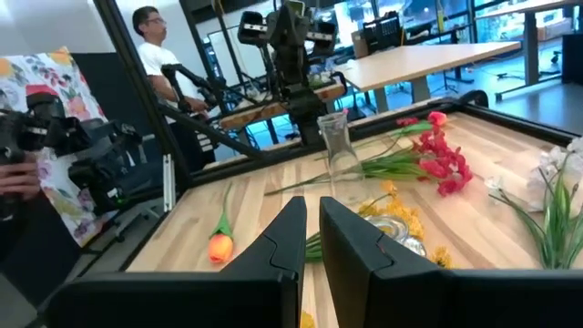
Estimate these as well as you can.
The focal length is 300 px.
In this image, is the surface at (93,232) over 1.1 meters away from the camera? (Y/N)
Y
Depth to the surface at (202,177), please.
0.82 meters
Which sits closer to the camera, the surface at (528,68) or the surface at (404,77), in this frame?
the surface at (404,77)
Guess how far the surface at (165,215) is from the lens.
0.68 meters
Would you say the surface at (135,219) lies more than 6 meters from where the camera is? (Y/N)
N
What's the camera's distance to the surface at (126,245)?
2.62 meters
